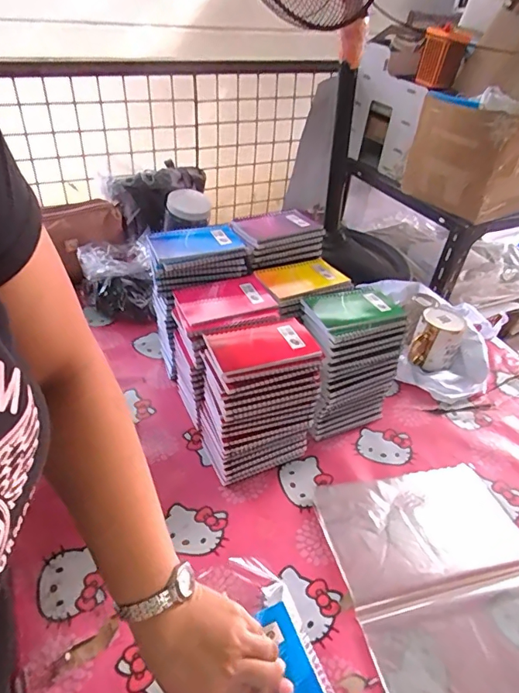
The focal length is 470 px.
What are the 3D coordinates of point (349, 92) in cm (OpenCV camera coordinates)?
(16.8, -47.2, 86.6)

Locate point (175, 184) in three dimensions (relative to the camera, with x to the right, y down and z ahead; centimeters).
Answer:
(-18.3, -35.2, 101.5)

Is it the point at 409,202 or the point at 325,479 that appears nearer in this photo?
the point at 325,479

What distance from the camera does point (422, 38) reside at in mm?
1011

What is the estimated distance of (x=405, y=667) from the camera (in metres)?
0.485

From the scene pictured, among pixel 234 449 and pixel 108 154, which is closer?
pixel 234 449

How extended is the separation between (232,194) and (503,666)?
113.1cm

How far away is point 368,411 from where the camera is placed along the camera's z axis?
0.732 metres

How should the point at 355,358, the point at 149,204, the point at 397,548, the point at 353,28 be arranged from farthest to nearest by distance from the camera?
the point at 149,204
the point at 353,28
the point at 355,358
the point at 397,548

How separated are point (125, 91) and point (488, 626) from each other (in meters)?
1.137

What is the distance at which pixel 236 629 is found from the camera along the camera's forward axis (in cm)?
39.4

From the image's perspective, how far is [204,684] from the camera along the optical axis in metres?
0.373

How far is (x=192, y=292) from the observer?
26.65 inches

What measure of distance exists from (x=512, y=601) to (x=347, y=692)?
0.225m

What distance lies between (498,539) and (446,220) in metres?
0.666

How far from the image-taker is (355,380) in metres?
0.684

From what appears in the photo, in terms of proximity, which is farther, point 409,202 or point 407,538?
point 409,202

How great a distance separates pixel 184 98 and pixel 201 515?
917 millimetres

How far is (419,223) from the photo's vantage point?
1444 mm

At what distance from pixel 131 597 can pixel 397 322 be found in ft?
1.571

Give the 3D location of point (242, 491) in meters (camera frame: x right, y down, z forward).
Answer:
(-0.023, 0.199, 0.639)

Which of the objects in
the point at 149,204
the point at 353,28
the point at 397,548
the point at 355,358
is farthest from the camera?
the point at 149,204

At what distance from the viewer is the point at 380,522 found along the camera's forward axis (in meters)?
0.608
